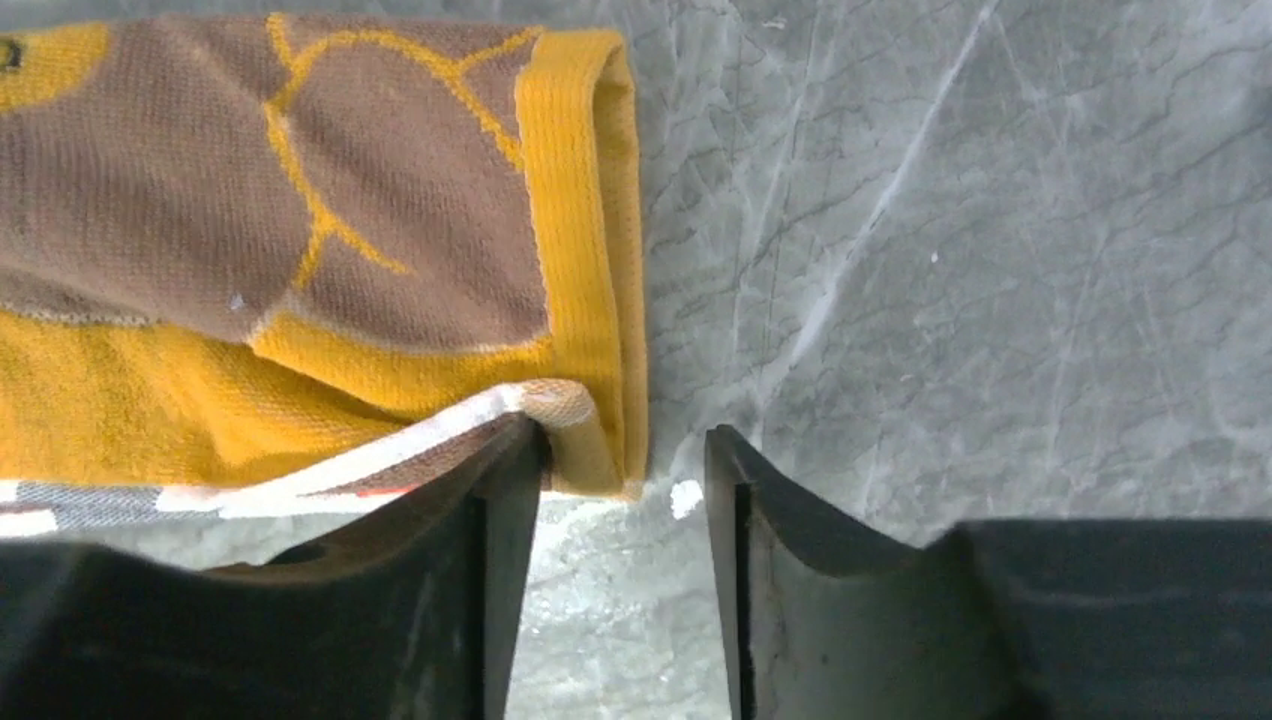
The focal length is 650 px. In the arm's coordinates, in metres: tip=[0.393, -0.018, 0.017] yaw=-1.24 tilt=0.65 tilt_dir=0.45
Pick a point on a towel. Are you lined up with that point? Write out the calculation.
Towel: pixel (320, 195)
Spot straight below the gripper: (622, 438)
Gap right in the image: about -0.065 m
Gap up in the image: about 0.055 m
Image right, in the arm's axes = (cos(yaw), sin(yaw)) = (cos(-1.24), sin(-1.24)) = (0.325, -0.946)
Image up, in the arm's axes = (-sin(yaw), cos(yaw)) = (0.946, 0.325)
Move = gap right * image right + gap up * image up = -0.065 * (0.325, -0.946) + 0.055 * (0.946, 0.325) = (0.031, 0.079) m
Goal = tip + move = (0.393, -0.018) + (0.031, 0.079) = (0.424, 0.061) m
Length of the move = sqrt(0.031^2 + 0.079^2) = 0.085 m
Lined up (within 0.02 m)? 0.085 >= 0.02, so no
